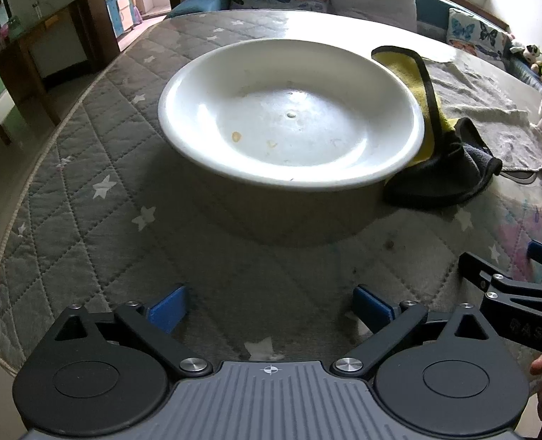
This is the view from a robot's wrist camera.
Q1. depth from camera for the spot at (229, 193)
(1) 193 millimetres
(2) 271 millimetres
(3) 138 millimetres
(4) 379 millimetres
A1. (1) 193 millimetres

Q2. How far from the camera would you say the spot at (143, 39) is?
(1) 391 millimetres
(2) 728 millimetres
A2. (1) 391 millimetres

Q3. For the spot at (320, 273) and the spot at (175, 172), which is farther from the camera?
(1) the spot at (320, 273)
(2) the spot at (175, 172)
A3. (2) the spot at (175, 172)

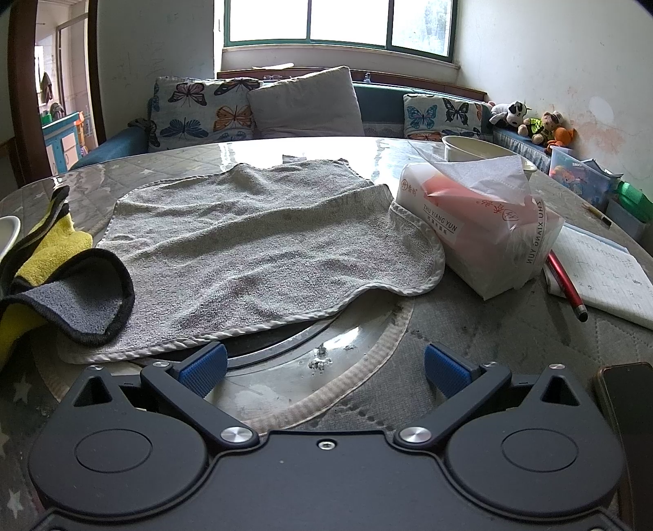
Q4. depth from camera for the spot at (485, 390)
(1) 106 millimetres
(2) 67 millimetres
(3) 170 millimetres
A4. (2) 67 millimetres

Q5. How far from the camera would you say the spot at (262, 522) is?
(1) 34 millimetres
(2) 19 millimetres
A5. (1) 34 millimetres

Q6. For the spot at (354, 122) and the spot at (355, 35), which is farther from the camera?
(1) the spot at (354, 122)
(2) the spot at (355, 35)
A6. (2) the spot at (355, 35)

